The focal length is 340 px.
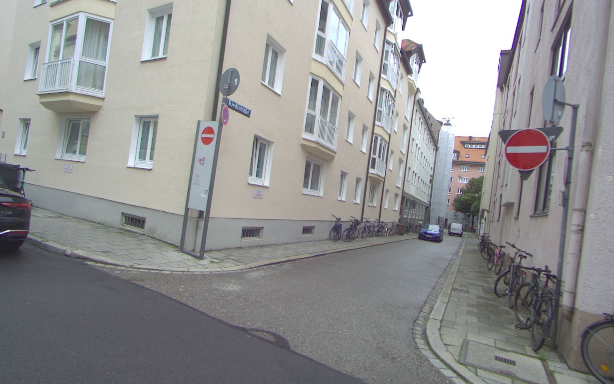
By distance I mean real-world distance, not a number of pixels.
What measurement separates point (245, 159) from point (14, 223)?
508 cm

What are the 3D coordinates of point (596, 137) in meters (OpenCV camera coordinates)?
(3.58, -0.65, 4.26)

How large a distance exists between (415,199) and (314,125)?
23.4 meters

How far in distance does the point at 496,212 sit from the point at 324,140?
14.1 meters

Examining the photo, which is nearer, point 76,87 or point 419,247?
point 76,87

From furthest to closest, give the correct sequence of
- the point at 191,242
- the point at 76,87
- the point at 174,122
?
the point at 76,87
the point at 174,122
the point at 191,242

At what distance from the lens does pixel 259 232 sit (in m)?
10.6

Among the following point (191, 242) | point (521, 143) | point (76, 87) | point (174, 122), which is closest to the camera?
point (521, 143)

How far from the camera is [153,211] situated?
849 centimetres

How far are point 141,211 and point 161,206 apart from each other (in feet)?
2.63

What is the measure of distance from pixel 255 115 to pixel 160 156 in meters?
2.75

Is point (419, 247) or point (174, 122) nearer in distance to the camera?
point (174, 122)

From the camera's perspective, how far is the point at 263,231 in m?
10.6

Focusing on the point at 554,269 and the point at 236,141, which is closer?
the point at 554,269

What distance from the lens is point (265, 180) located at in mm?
10619

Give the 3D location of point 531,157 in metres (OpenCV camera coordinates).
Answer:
(3.28, -0.48, 5.00)

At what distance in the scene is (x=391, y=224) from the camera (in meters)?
27.2

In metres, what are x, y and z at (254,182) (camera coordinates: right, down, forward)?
(-1.56, -0.27, 10.11)

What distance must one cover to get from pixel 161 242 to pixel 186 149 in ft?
7.26

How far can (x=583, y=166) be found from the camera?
4676mm

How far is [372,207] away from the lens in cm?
2151

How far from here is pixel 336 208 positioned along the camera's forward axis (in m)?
15.9

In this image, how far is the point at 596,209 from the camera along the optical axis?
4041 millimetres
